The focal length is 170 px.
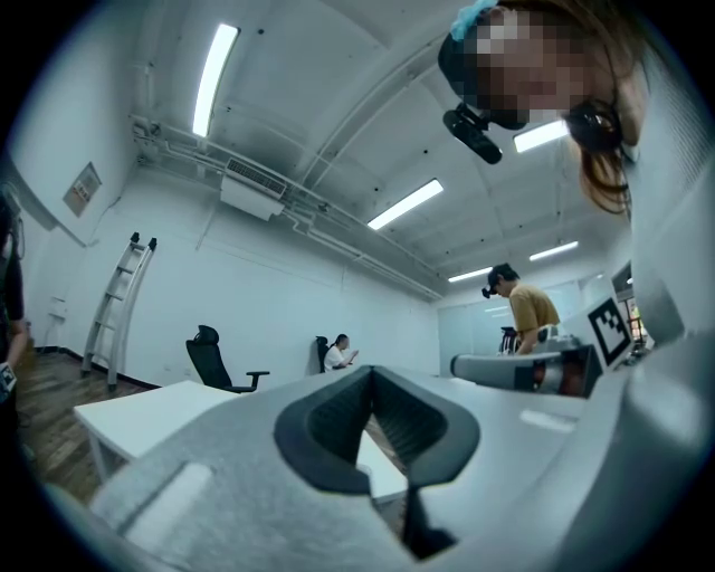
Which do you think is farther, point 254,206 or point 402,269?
point 402,269

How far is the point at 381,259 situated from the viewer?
147.89 inches

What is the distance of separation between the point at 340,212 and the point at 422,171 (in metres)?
1.603

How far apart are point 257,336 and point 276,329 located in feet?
0.976

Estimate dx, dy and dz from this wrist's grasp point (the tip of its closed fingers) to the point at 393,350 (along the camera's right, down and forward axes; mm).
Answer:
(656, 1541, 3582)

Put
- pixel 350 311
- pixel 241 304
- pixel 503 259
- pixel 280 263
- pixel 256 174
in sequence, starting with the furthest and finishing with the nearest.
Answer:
pixel 503 259 → pixel 350 311 → pixel 280 263 → pixel 241 304 → pixel 256 174

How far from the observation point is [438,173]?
7.466 feet

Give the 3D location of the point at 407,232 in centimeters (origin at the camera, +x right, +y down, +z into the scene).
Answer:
(98.7, -113.8, 379.3)

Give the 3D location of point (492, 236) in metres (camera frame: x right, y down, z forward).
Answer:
(3.142, -1.118, 3.514)

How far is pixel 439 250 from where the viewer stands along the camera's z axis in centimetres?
437.6

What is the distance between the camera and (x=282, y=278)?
2529mm

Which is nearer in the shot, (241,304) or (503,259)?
(241,304)

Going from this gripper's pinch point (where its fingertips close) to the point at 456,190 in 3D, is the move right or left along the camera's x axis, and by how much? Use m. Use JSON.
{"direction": "right", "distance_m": 1.589}

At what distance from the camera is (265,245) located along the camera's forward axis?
8.082 feet

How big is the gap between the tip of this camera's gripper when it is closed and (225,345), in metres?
2.604

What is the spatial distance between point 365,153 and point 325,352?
9.847 feet

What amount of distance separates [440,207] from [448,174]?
75.0 centimetres

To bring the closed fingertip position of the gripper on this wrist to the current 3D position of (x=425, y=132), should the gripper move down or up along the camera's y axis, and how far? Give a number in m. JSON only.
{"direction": "up", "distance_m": 2.000}

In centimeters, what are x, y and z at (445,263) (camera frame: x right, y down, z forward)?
(224.4, -51.4, 443.9)

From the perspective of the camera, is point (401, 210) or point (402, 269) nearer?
point (401, 210)

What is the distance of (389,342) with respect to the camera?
12.031 ft

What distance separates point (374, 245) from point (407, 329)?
2.290 meters

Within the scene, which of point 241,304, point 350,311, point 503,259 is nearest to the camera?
point 241,304

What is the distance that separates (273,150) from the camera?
5.949 ft

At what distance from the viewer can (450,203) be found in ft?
9.294

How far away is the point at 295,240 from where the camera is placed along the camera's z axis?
111.95 inches

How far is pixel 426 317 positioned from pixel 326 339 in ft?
11.160
